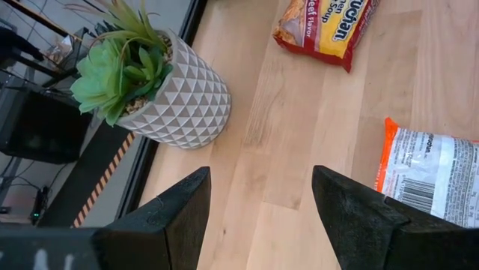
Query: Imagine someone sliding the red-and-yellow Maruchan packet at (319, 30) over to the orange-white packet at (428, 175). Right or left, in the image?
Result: Right.
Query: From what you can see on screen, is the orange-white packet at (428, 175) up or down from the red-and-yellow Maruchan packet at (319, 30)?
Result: Down.
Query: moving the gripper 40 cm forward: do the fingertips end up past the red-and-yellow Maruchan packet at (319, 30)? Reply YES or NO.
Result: YES.
